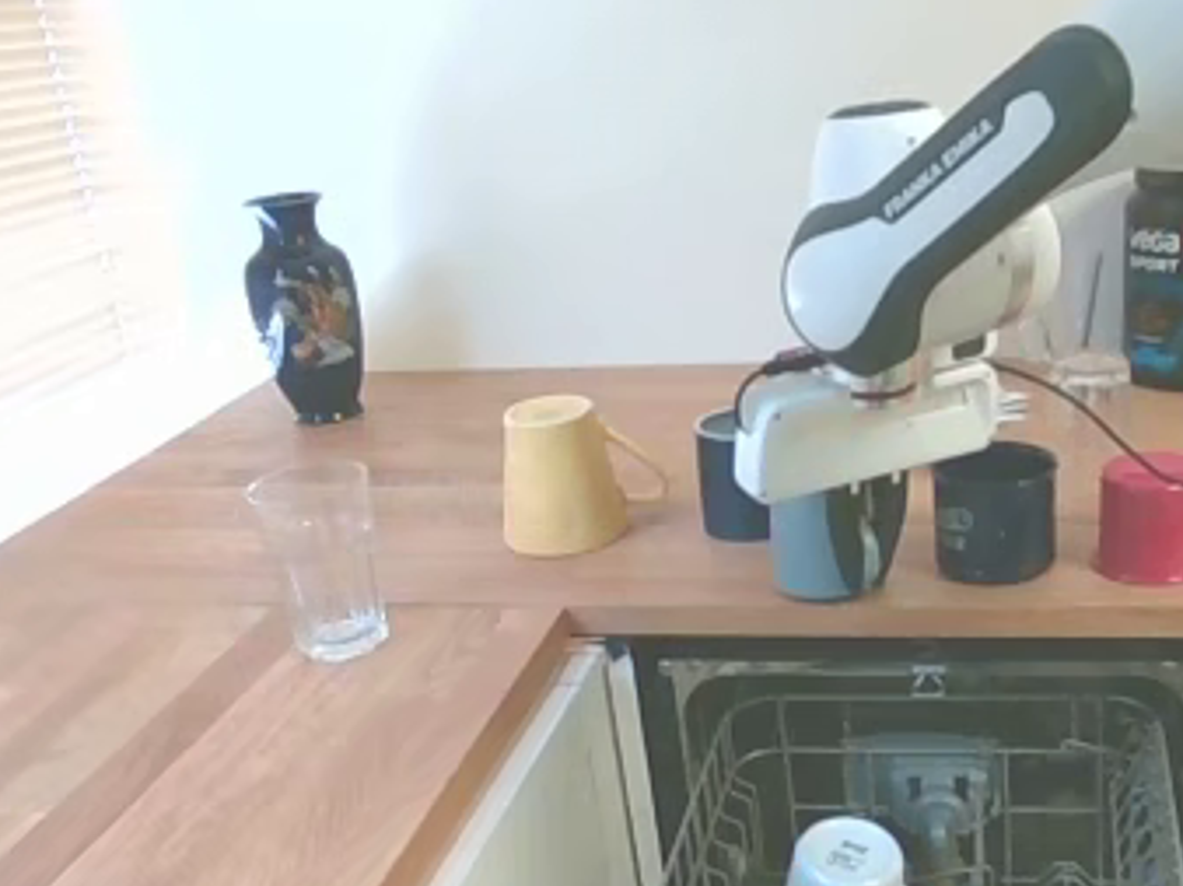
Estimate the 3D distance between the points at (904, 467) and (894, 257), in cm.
27.8
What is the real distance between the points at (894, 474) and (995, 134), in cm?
35.4
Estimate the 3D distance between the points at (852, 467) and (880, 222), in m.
0.255
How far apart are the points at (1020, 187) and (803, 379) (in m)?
0.282
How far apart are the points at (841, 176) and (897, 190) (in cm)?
14.3
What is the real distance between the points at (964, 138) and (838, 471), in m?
0.315
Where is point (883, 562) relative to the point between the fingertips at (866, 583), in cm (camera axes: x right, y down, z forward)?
1.2, -1.6, -1.5
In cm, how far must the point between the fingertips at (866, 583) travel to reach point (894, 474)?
9.3
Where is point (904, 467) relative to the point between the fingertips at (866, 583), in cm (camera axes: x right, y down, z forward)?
2.5, -8.5, -4.3
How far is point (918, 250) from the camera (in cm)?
73.2
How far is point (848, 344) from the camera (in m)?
0.780
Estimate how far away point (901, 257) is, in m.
0.741
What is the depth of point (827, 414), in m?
0.939
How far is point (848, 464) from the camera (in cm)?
96.5
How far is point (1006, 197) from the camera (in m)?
0.688
